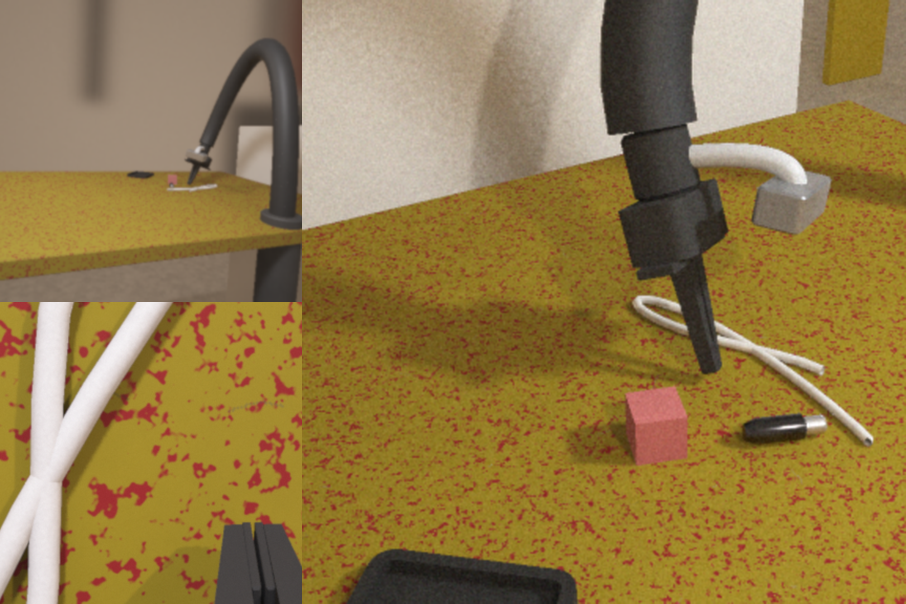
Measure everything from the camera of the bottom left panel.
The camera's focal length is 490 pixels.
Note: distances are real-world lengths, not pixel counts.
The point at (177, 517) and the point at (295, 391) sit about 3.9cm from each other.
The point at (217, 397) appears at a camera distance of 10.7cm.
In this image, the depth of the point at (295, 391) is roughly 10.9cm.
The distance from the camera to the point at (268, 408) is 10.9cm.
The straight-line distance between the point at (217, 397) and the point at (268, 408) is 1.2cm.
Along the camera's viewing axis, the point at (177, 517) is 10.9cm out.
